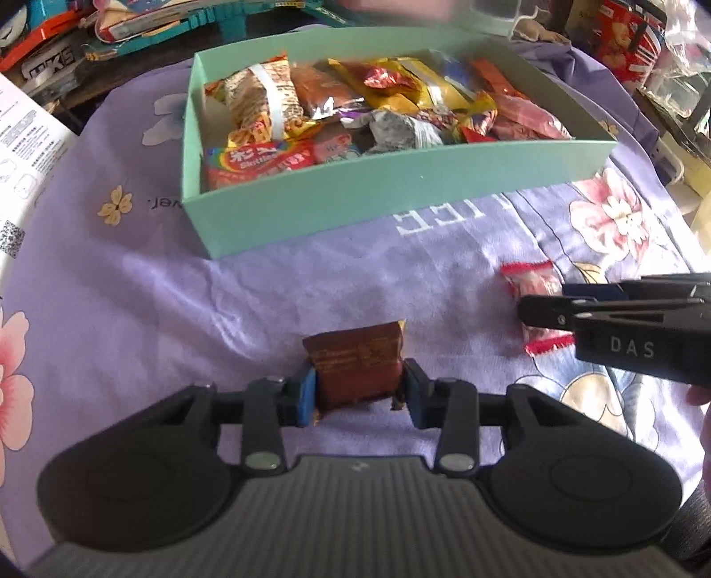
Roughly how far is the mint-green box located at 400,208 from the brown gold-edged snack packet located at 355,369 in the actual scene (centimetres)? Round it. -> 13
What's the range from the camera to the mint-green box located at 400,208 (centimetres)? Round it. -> 23
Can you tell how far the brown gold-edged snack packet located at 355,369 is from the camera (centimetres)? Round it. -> 14
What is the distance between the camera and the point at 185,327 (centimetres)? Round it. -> 18
